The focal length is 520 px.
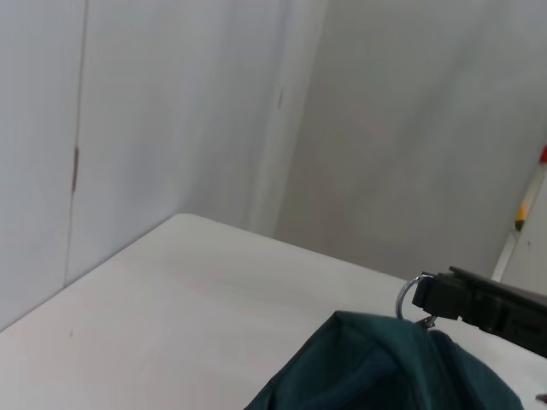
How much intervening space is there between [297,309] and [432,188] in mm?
1140

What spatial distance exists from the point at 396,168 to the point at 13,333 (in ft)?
4.369

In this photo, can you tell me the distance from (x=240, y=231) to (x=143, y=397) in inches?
14.29

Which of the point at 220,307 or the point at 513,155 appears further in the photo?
the point at 513,155

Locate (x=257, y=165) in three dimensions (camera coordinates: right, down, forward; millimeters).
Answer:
(-23, -95, 1169)

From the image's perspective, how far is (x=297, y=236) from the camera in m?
1.728

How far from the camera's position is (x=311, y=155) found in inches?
64.22

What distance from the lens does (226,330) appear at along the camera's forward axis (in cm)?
52.8

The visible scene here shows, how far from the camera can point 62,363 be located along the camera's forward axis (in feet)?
1.421

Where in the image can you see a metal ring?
[410, 298]

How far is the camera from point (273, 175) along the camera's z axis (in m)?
1.410

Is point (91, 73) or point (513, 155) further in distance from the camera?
point (513, 155)

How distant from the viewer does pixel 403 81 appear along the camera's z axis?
152.4cm

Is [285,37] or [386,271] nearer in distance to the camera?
[285,37]

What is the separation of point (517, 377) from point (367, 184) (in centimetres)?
110.3

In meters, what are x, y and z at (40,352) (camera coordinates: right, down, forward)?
(-0.189, 0.121, 0.438)

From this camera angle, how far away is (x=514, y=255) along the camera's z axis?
1.609 meters

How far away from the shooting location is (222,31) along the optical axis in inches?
28.24
